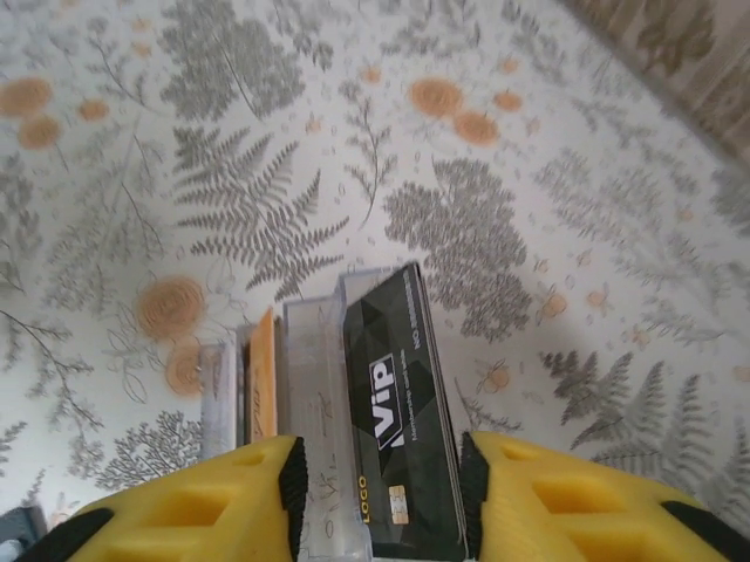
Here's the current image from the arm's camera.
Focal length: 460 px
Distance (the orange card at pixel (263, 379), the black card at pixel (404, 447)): 2.7 in
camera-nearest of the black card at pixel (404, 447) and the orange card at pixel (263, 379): the black card
